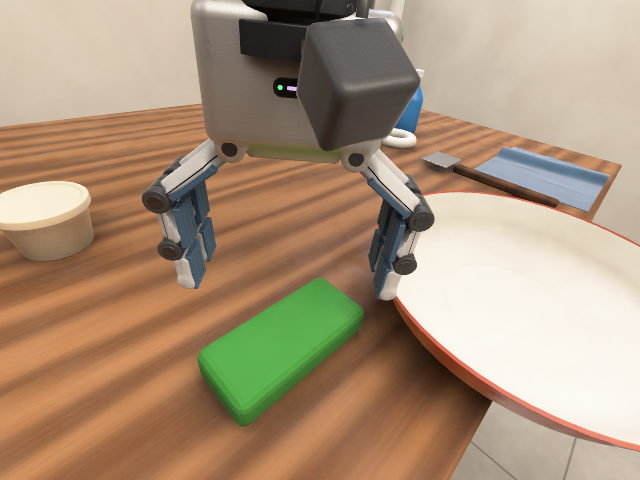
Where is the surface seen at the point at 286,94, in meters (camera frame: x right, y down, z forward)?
(-0.014, -0.063, 0.136)

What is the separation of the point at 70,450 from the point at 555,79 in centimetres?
193.8

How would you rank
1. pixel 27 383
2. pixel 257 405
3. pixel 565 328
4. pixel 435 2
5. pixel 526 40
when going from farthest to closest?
1. pixel 435 2
2. pixel 526 40
3. pixel 565 328
4. pixel 27 383
5. pixel 257 405

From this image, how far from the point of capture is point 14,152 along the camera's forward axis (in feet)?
1.705

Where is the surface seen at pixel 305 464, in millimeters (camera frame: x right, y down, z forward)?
(-9, 142, 200)

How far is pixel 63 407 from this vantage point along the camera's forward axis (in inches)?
8.46

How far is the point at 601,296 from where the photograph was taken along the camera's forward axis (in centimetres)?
32.9

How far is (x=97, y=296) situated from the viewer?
0.964 feet

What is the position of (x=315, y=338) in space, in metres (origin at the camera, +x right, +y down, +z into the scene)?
(-0.003, 0.075, 0.241)

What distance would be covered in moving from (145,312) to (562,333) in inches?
15.19

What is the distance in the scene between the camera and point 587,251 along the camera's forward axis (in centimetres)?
36.3

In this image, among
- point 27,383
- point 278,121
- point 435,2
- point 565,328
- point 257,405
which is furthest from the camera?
point 435,2

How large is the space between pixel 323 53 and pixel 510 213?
408 mm

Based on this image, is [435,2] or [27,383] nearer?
[27,383]

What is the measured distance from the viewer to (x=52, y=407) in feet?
0.703

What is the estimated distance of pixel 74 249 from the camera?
13.11 inches

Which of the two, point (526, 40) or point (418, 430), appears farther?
point (526, 40)

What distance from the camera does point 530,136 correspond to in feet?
5.173

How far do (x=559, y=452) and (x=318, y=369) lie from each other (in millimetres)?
1165

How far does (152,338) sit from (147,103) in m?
1.143

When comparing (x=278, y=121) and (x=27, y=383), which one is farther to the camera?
(x=27, y=383)

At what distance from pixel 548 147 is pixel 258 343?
897mm

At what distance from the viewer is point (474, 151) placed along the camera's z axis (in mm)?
724
